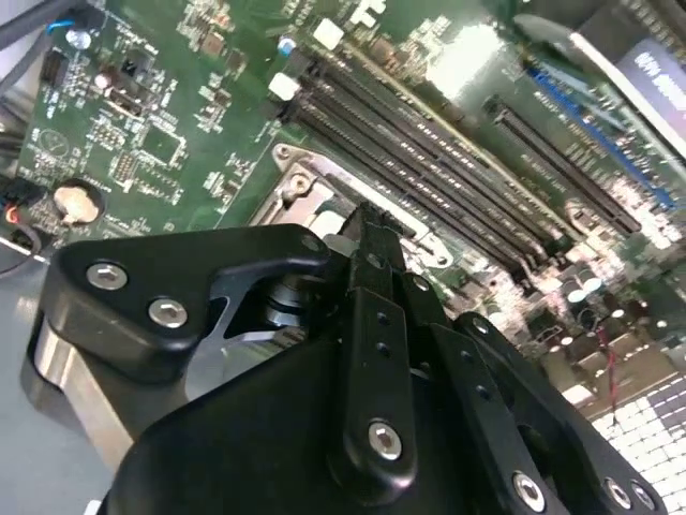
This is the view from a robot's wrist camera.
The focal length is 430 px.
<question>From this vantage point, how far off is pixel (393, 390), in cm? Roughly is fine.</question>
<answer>7 cm</answer>
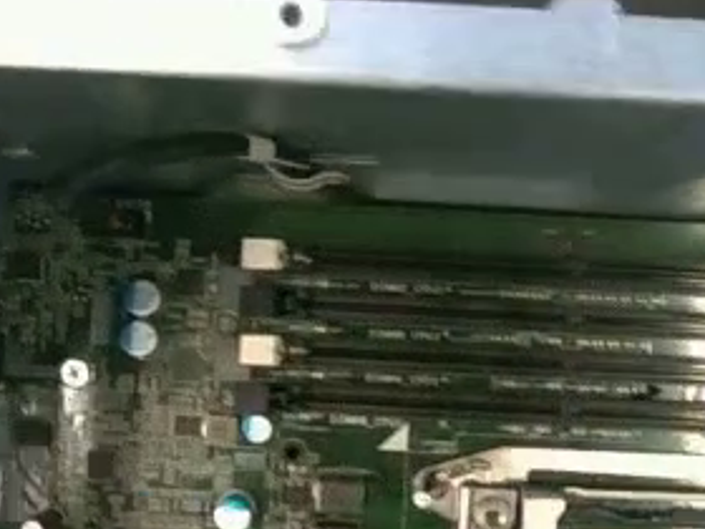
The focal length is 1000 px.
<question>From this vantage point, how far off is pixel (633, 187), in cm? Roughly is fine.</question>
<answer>20 cm</answer>
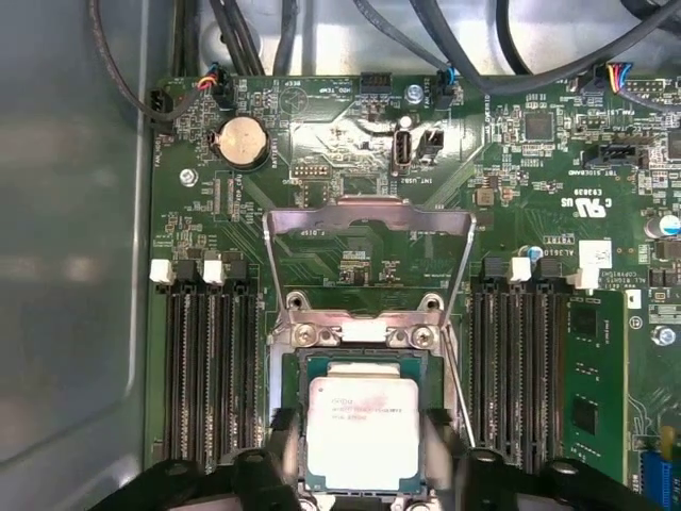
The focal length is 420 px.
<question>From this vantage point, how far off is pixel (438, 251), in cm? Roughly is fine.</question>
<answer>17 cm</answer>
